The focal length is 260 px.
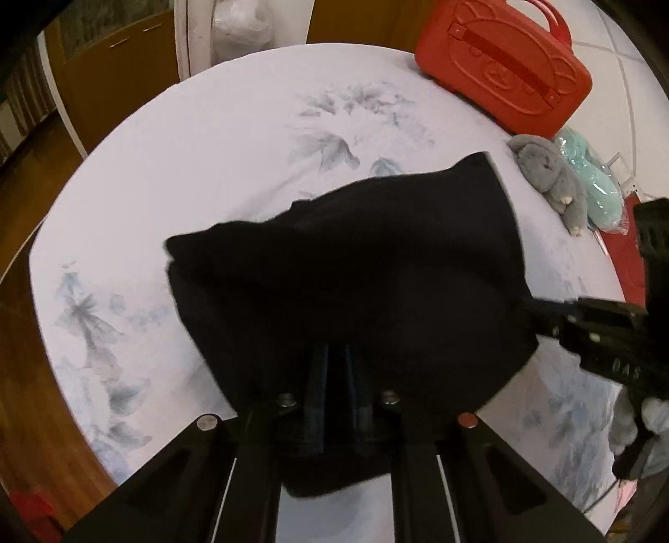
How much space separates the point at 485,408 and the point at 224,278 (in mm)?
194

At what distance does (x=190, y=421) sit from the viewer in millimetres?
115

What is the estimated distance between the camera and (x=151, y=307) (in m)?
0.133

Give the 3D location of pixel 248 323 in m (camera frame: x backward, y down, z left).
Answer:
(-0.124, 0.020, 0.043)

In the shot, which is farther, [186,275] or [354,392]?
[186,275]

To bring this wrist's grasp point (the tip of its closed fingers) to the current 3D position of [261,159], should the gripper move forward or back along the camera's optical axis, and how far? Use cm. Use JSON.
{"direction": "forward", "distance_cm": 5.6}

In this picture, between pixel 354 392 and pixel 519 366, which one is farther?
pixel 519 366

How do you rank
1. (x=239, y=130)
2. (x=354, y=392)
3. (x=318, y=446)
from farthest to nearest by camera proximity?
(x=239, y=130) > (x=354, y=392) > (x=318, y=446)

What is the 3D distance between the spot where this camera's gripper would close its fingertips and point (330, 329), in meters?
0.011

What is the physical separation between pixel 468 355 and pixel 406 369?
0.046 meters

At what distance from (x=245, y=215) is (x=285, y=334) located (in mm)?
90

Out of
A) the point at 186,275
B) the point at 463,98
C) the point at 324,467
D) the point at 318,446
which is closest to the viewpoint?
the point at 318,446

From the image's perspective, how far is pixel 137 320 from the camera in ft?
0.419

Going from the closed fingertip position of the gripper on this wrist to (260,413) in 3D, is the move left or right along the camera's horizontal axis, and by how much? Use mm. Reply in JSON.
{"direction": "left", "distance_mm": 23}

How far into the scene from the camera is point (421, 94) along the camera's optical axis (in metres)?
0.293

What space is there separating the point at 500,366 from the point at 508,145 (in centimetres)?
36.0

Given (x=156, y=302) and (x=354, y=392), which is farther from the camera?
(x=156, y=302)

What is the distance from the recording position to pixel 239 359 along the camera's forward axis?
0.120 metres

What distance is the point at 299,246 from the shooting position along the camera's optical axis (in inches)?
5.03

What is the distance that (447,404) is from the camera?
13.2 centimetres

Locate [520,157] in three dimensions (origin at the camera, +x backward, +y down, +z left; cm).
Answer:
(-27.1, -18.6, -27.6)

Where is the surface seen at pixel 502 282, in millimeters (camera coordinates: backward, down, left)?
(-159, -1, -124)

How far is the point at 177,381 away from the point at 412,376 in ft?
0.442

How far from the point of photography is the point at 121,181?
0.158m

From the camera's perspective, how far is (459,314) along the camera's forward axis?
14.8cm

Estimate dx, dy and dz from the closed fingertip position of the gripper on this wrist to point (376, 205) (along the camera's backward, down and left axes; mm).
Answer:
(-16, -81, -26)

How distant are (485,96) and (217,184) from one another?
43.0cm
